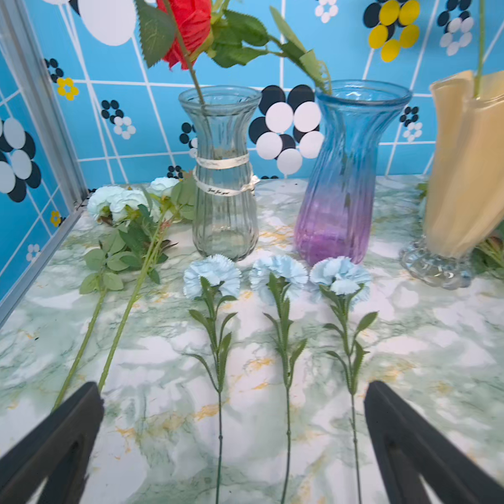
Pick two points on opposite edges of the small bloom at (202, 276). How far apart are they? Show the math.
Real span ≈ 7.5 cm
Endpoints: (183, 277), (239, 275)
Apparent span = √((239 − 183)² + (277 − 275)²) = 56 px
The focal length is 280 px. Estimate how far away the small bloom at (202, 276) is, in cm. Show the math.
Depth = focal length × real span / apparent span = 280 × 7.5 / 56 = 37.5 cm
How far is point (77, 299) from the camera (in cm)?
39.1
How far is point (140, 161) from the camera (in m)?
0.619
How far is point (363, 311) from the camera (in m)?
0.361
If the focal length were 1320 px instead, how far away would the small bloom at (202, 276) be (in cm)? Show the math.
Depth = focal length × real span / apparent span = 1320 × 7.5 / 56 = 176.8 cm
